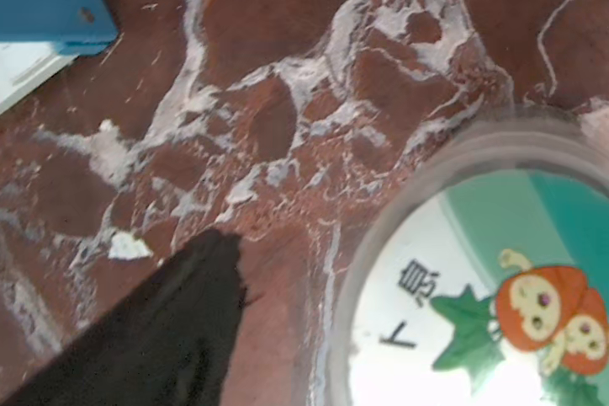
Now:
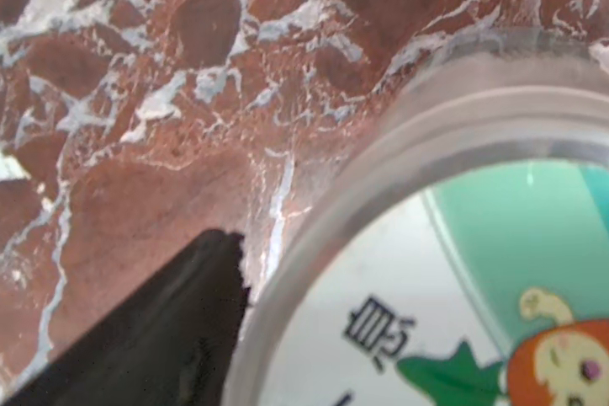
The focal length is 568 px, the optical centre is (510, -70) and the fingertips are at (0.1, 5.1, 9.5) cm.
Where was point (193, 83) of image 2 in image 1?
[265, 173]
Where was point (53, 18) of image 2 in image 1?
[168, 133]
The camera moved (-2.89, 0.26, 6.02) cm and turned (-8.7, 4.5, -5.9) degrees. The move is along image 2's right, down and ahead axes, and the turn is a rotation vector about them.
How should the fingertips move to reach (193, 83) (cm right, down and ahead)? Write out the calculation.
In image 1: (265, 173)
Lens distortion: small, but non-square pixels can throw off triangulation
Depth ~ 15.9 cm
Right of the camera ~ -8.9 cm
Down from the camera ~ 4.0 cm
Offset = (right, down, depth) - fingertips = (-8.9, 4.0, 15.9) - (0.1, 5.1, 9.5) = (-9.0, -1.1, 6.4) cm
Would closing now pinch that exact spot? no
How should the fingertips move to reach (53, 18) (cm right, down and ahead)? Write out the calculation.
In image 1: (168, 133)
Lens distortion: small
With the camera's turn undone = (168, 133) rotated by (8.7, -4.5, 5.9) degrees = (103, 10)
Shift in x = 103 - 53 = 50 px
Pixels from centre = 103 - 510 = -407 px
Depth = (focal length * move right - pixels from centre * move ahead) / shift = (568 * (-2.89) - (-407) * 6.02) / 50 = (-1641.52 - (-2450.14)) / 50 = 808.62 / 50 = 16.2 cm
Right of the camera ~ -13.1 cm
Down from the camera ~ 2.3 cm
Offset = (right, down, depth) - fingertips = (-13.1, 2.3, 16.2) - (0.1, 5.1, 9.5) = (-13.2, -2.8, 6.7) cm
Would closing now pinch that exact spot? no
